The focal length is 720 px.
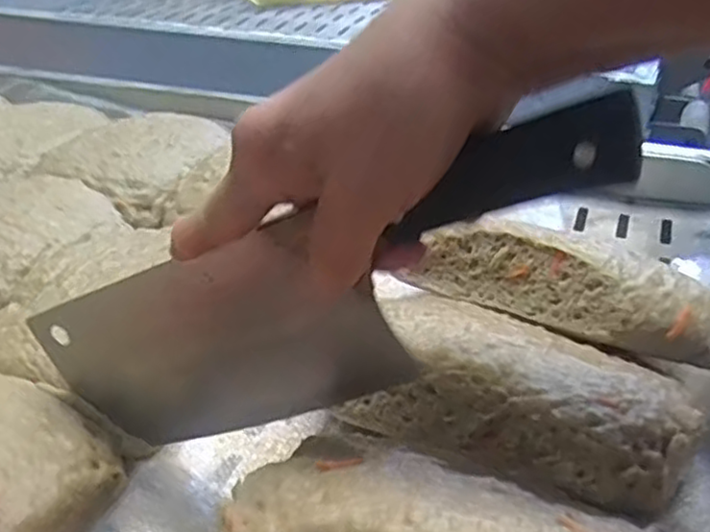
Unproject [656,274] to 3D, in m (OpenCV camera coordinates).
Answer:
(0.143, 0.004, 0.342)

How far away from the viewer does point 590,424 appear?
0.277m

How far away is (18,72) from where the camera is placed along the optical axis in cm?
80.8

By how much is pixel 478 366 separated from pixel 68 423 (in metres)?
0.199

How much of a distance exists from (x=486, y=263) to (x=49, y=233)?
11.82 inches

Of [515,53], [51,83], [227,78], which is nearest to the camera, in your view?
[515,53]

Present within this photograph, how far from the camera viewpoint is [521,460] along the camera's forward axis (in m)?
0.285

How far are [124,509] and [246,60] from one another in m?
0.730

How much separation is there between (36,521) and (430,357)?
179 mm

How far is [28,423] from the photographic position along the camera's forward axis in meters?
0.334

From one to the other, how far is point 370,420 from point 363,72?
0.164 meters

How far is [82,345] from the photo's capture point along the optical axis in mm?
350

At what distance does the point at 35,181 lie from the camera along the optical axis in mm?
558

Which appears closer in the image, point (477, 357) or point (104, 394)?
point (477, 357)

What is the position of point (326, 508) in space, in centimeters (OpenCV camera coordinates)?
(-0.9, 7.9, 23.3)

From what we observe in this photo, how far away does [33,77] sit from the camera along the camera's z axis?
2.626 feet

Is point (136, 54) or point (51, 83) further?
point (136, 54)

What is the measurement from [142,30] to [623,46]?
84.8 cm

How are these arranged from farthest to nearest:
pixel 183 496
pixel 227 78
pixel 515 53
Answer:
pixel 227 78
pixel 183 496
pixel 515 53

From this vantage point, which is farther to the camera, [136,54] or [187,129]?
[136,54]

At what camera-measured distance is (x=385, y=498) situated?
0.766 ft

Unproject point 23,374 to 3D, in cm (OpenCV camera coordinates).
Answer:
(-17.4, 5.7, 37.3)

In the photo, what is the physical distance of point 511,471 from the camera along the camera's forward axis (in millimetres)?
287
